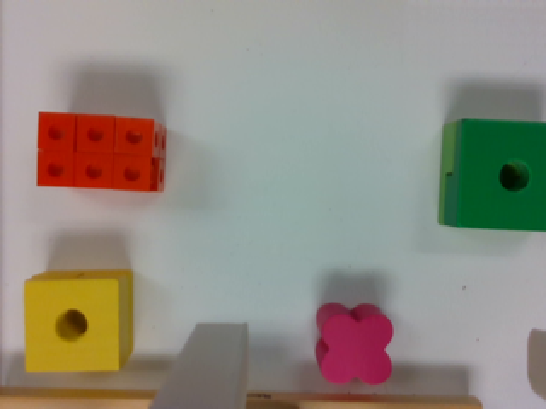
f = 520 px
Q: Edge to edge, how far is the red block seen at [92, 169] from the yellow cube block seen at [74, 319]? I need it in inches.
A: 1.9 in
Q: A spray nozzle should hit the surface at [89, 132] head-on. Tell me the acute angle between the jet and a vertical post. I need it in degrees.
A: 2 deg
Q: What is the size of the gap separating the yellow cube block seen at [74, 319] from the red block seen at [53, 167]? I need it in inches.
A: 1.9 in
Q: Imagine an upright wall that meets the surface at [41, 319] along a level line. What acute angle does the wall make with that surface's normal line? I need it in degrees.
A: 3 deg
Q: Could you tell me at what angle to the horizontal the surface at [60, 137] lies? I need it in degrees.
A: 2 deg
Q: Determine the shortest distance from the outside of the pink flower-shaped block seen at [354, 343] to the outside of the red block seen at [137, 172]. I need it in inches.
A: 4.6 in
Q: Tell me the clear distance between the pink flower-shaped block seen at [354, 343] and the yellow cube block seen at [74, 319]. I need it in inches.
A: 4.2 in
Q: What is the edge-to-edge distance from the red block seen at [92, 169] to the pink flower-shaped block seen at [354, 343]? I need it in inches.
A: 5.3 in
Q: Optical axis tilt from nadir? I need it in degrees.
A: 3 deg
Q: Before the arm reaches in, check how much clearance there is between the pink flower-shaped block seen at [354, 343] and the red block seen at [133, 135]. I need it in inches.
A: 5.0 in
